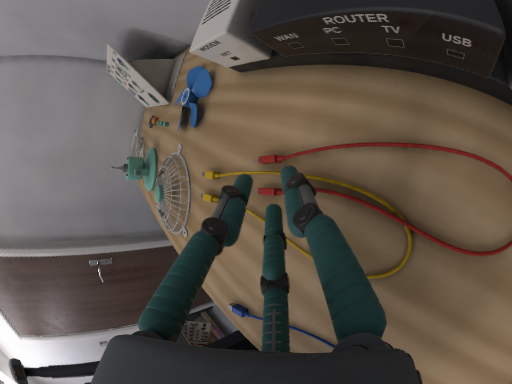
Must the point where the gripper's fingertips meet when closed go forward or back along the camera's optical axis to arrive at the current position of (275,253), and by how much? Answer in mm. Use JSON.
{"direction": "back", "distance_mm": 39}

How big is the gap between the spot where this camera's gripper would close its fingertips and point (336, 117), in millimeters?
112

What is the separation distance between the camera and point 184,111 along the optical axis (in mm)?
456

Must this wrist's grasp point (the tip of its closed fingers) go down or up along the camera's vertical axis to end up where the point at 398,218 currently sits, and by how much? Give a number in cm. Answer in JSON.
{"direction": "down", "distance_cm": 2.0}

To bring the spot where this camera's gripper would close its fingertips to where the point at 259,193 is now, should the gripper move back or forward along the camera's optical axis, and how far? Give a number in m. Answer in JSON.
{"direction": "forward", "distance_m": 0.076}

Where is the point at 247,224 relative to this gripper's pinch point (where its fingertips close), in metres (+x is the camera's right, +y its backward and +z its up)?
(-0.024, -0.116, -0.045)

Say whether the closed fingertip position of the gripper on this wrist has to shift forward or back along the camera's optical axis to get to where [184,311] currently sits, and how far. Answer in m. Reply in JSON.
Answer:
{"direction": "back", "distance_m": 0.108}

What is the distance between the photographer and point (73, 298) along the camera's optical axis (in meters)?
0.723

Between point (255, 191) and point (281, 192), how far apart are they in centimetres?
4.0

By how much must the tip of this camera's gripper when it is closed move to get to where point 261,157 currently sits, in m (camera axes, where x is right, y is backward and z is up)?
(-0.004, -0.074, 0.046)

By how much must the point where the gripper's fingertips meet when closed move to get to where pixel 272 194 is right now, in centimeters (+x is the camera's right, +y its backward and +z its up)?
(0.8, -6.1, 0.0)

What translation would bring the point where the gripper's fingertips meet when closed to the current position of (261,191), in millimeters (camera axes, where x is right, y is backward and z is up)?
(-4, -74, 4)

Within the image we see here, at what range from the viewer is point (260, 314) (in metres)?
0.263

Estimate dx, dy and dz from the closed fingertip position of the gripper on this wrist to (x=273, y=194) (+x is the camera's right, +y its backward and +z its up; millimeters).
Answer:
(9, -61, 0)

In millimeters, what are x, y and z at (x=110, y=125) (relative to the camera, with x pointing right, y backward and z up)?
(-757, -771, 346)

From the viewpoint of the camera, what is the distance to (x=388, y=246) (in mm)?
147

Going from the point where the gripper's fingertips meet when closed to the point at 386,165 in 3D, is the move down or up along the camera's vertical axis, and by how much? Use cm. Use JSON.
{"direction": "up", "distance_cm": 2.7}

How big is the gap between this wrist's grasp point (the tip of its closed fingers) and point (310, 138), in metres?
0.091
